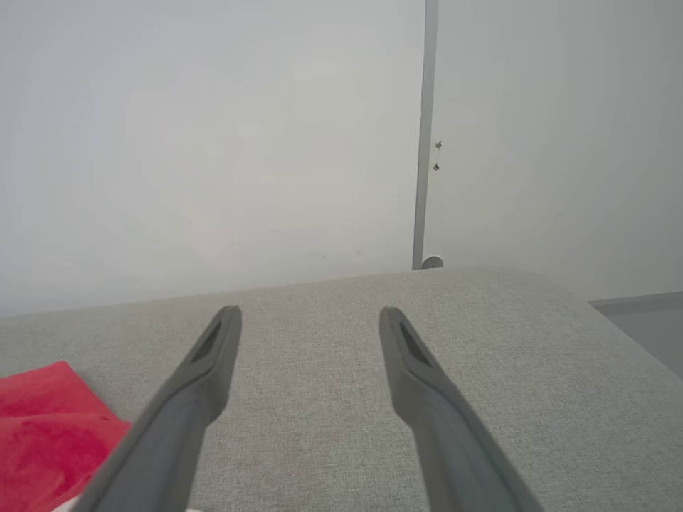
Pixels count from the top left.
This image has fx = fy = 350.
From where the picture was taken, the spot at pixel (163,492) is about 6cm away.
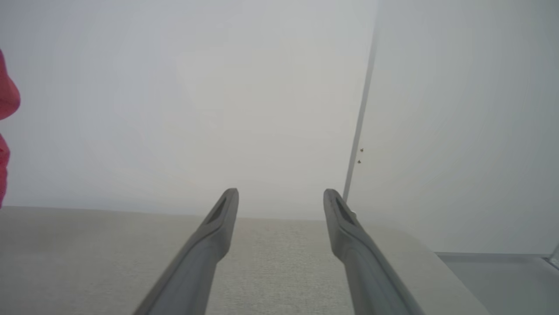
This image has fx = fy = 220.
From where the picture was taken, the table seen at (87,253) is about 33cm away.
